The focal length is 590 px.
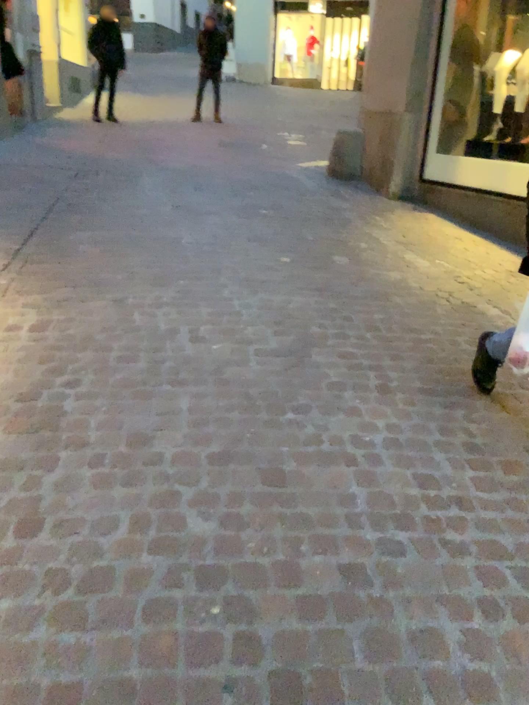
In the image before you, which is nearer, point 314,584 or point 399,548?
point 314,584

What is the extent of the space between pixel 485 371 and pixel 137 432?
1.55 m

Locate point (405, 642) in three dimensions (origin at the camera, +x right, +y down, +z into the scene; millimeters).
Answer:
(347, 728, 1437)

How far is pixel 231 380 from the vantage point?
2.56 m

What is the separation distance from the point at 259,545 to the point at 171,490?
0.36 m

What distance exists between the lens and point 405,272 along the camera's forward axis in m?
4.16

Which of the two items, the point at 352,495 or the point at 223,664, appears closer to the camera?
the point at 223,664

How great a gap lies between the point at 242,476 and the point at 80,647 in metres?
0.75

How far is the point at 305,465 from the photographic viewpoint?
80.4 inches

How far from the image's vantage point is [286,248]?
4336 millimetres

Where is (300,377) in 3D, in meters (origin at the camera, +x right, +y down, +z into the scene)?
(0.17, 0.15, 2.64)

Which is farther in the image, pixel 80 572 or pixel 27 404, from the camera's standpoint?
pixel 27 404

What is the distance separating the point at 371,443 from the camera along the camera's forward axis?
2.22 meters

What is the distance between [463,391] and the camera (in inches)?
107

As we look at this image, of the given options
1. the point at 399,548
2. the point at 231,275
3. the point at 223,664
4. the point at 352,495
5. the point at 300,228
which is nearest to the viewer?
the point at 223,664

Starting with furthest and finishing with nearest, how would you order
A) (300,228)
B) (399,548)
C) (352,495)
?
(300,228), (352,495), (399,548)

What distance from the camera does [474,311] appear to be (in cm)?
364

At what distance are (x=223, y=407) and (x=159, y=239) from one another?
2239mm

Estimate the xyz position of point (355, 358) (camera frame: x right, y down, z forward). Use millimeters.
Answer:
(452, 65, 2883)

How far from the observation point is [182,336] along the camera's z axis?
9.53 ft

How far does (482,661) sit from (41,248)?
363 centimetres

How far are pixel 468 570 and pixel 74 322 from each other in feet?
7.10

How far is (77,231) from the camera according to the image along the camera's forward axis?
4.39 meters
